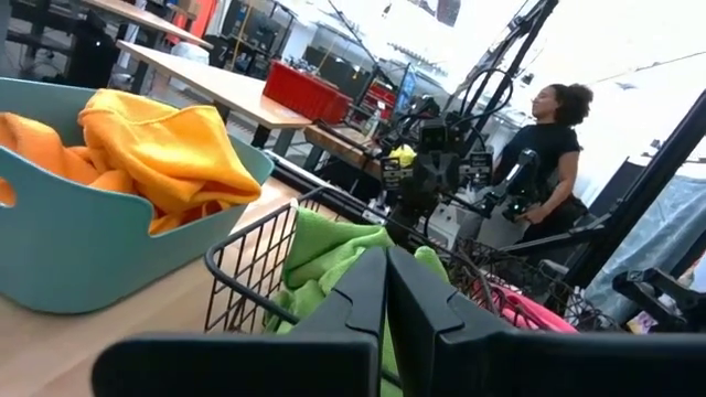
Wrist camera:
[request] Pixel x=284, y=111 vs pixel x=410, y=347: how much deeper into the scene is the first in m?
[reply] 1.871 metres
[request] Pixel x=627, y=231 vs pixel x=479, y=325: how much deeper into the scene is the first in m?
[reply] 0.609 metres
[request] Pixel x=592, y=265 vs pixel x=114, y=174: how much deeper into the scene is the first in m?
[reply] 0.385 metres
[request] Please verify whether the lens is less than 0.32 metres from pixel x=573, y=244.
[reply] no
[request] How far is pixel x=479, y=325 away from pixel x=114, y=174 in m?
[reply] 0.354 metres
